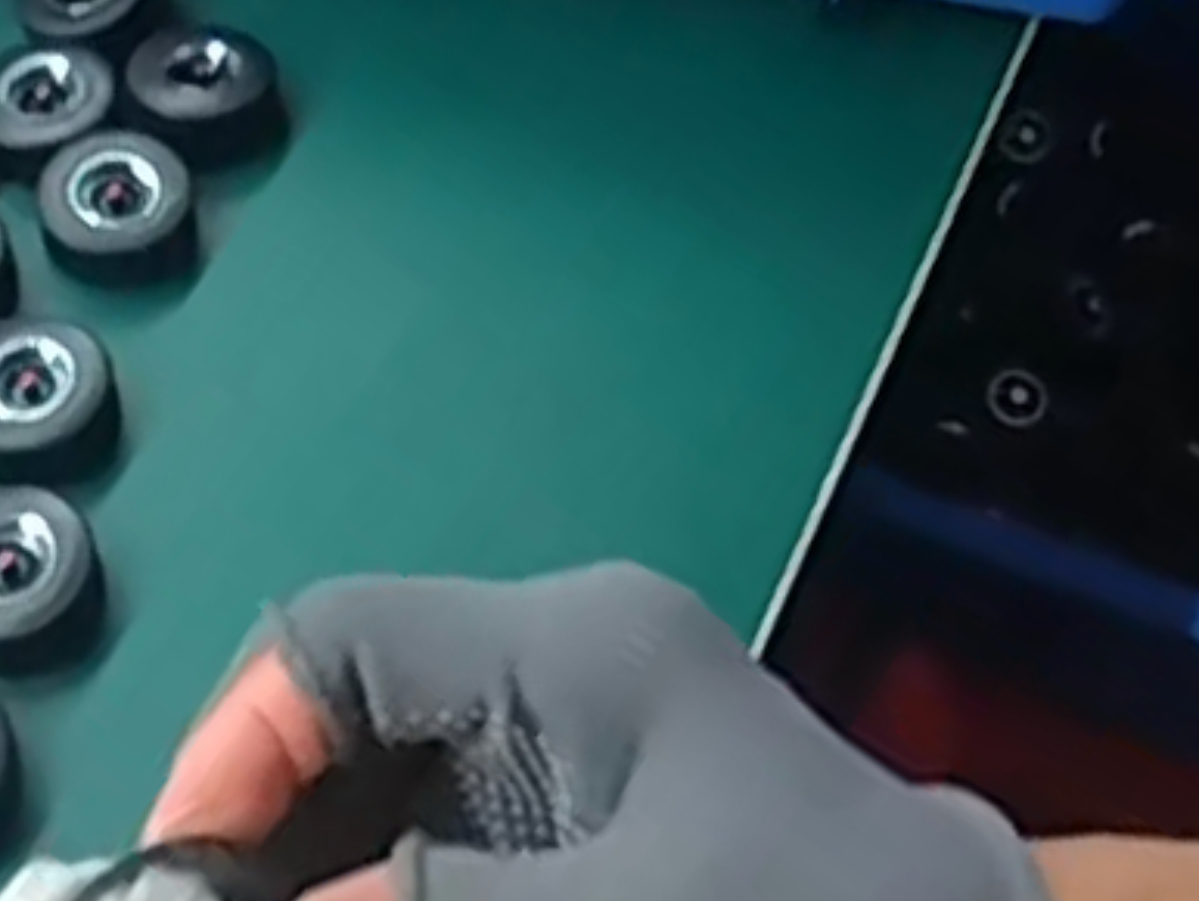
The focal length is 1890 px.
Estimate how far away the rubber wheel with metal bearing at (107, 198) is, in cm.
47.0
